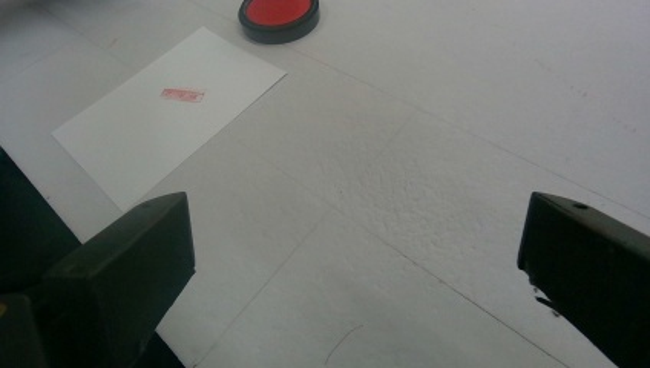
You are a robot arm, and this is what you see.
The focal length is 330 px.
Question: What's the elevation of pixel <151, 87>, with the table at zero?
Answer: 0.00 m

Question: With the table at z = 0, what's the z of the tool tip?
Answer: 0.07 m

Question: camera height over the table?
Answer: 0.17 m

